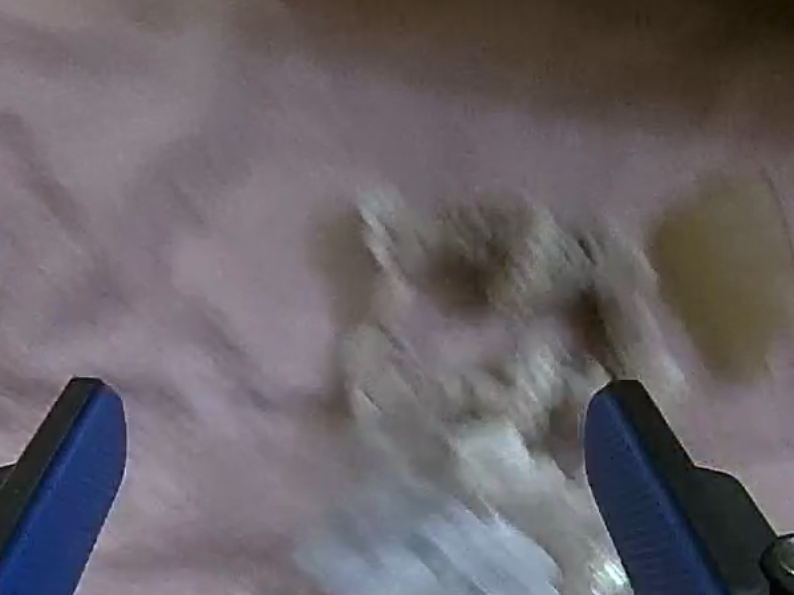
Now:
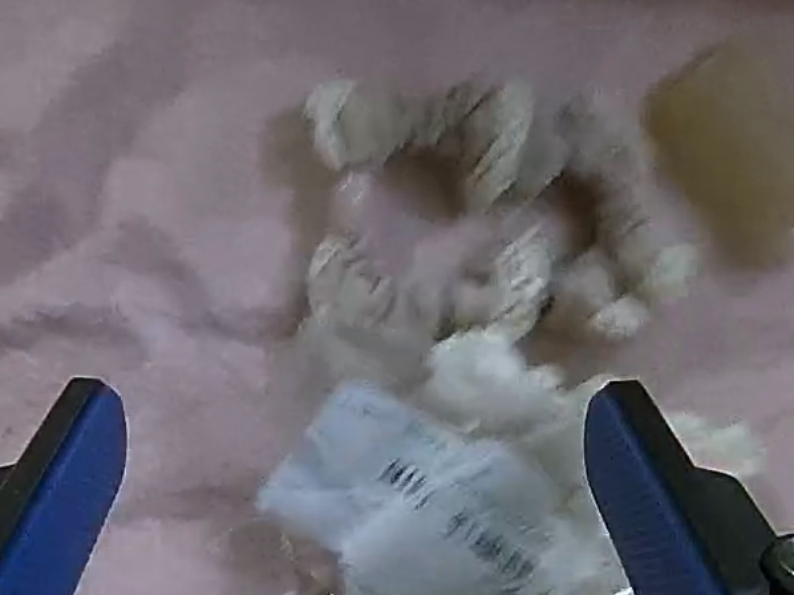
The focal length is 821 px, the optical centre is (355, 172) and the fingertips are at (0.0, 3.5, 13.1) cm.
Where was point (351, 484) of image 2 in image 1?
[374, 551]
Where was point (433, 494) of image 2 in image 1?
[447, 563]
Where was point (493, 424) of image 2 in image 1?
[504, 505]
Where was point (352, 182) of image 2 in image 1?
[398, 286]
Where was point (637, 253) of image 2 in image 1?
[638, 361]
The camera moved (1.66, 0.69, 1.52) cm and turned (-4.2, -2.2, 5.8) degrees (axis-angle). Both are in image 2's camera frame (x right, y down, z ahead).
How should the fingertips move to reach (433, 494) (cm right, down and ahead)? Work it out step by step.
Same point in image 1: (447, 563)
Lens distortion: too large to triangulate
Depth by eye ≈ 12.0 cm
Right of the camera ≈ 1.2 cm
Down from the camera ≈ 5.0 cm
From the fingertips = (right, down, depth) − fingertips = (1.2, 5.0, 12.0) − (0.0, 3.5, 13.1) = (1.2, 1.5, -1.1) cm
If I closed now, would that point be between the fingertips? maybe
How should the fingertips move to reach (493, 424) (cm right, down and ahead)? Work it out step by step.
Same point in image 1: (504, 505)
Lens distortion: too large to triangulate
Depth by eye ≈ 12.7 cm
Right of the camera ≈ 2.2 cm
Down from the camera ≈ 4.1 cm
From the fingertips = (right, down, depth) − fingertips = (2.2, 4.1, 12.7) − (0.0, 3.5, 13.1) = (2.2, 0.6, -0.4) cm
If I closed now, would that point be between the fingertips? maybe
